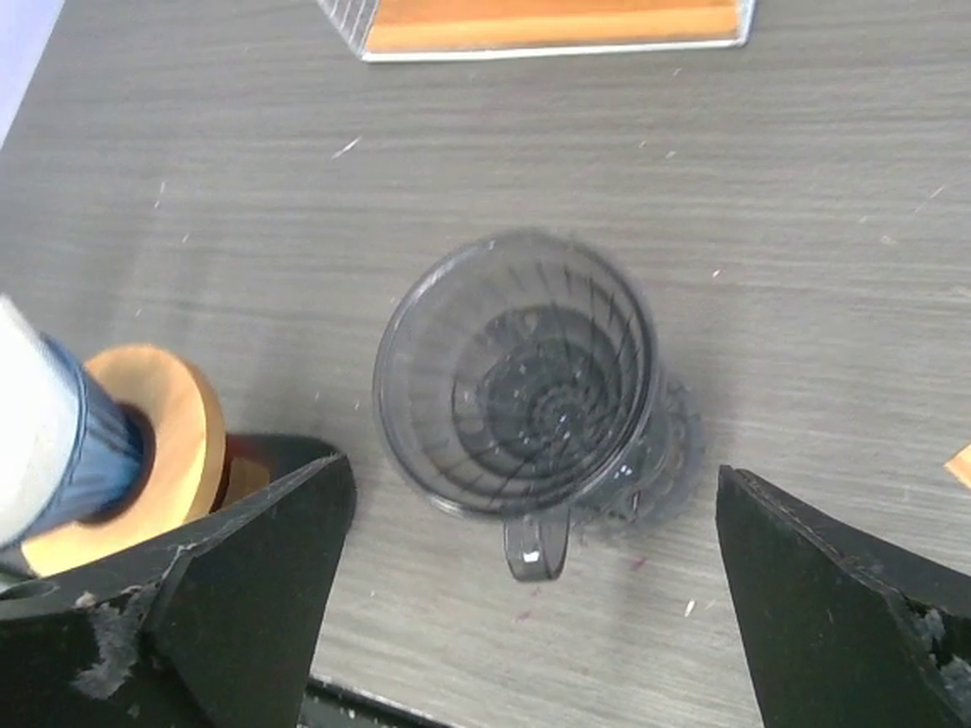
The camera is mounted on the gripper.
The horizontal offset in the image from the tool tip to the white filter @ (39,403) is 179 mm to the left.
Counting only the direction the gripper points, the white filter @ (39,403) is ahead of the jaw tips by 68 mm.
